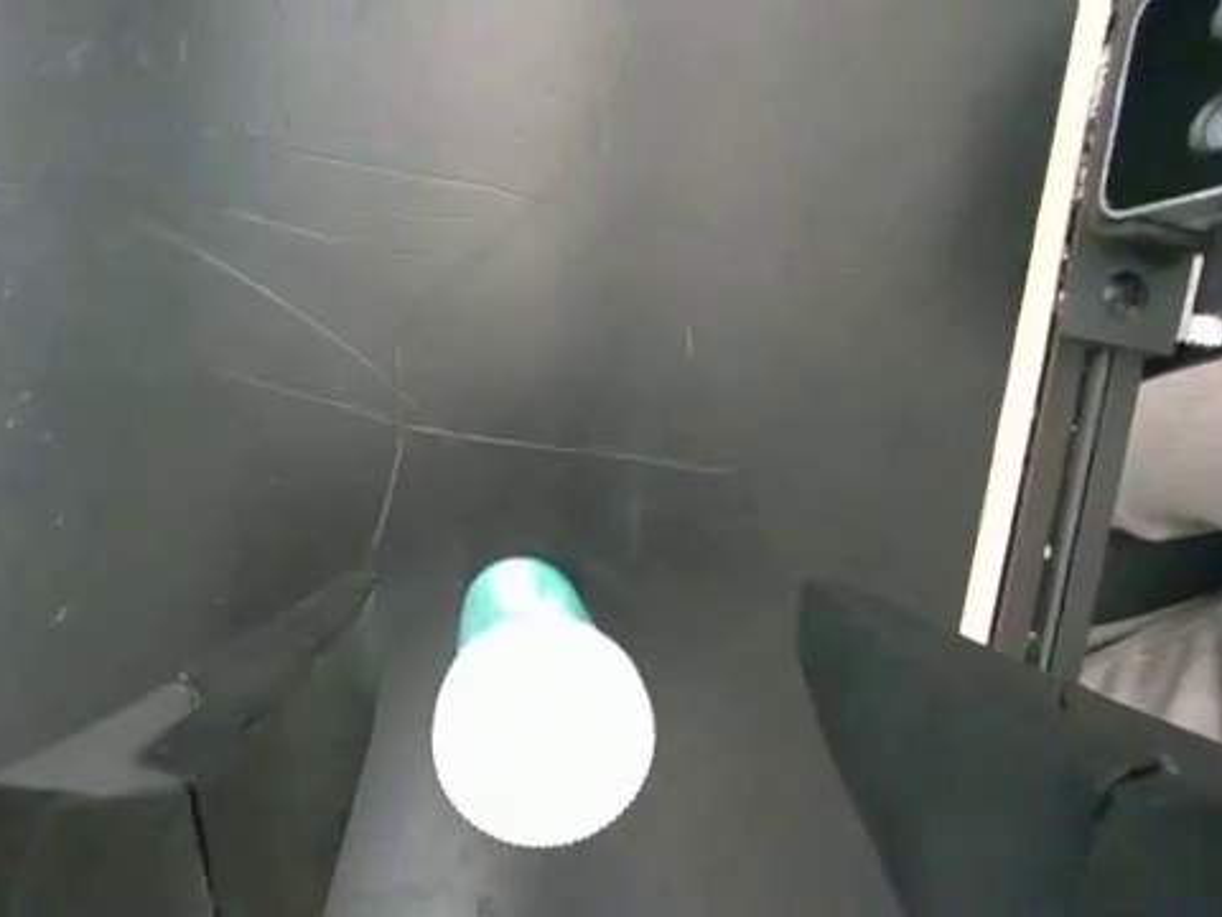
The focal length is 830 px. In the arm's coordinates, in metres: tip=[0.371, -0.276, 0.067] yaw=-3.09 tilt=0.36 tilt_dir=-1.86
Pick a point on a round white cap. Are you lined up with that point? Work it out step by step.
Round white cap: pixel (543, 734)
Going straight down, the gripper lands at: (597, 609)
Gap right in the image ≈ -0.008 m
Gap up in the image ≈ -0.015 m
Image right, in the arm's axes = (cos(yaw), sin(yaw)) = (cos(-3.09), sin(-3.09)) = (-0.999, -0.052)
Image up, in the arm's axes = (-sin(yaw), cos(yaw)) = (0.052, -0.999)
Move = gap right × image right + gap up × image up = -0.008 × (-0.999, -0.052) + (-0.015) × (0.052, -0.999) = (0.007, 0.015) m
New position = tip + move = (0.371, -0.276) + (0.007, 0.015) = (0.378, -0.261) m
Length of the move = √(0.007² + 0.015²) = 0.017 m
Lined up (within 0.02 m)? 0.017 < 0.02, so yes
